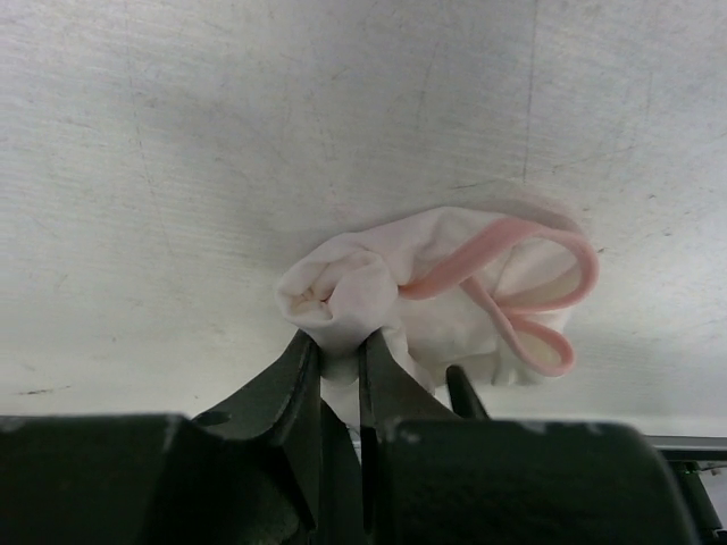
end effector to the small white pink-edged cloth brief axial: 14 millimetres
L/R offset to the small white pink-edged cloth brief: right: 24 millimetres
